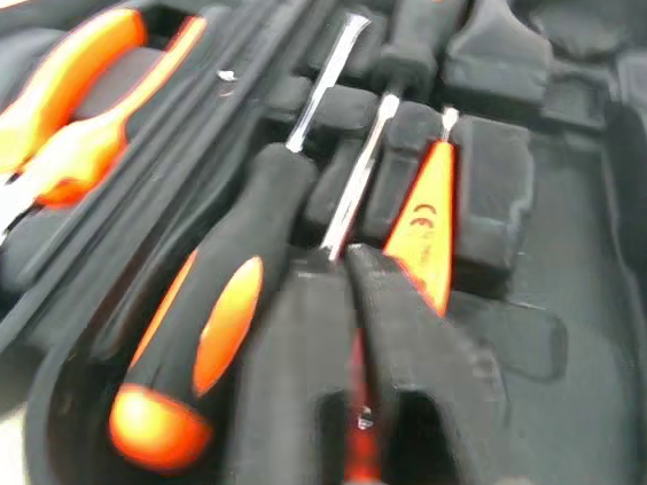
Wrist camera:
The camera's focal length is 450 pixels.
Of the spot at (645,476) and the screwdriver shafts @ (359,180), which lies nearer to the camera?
the spot at (645,476)
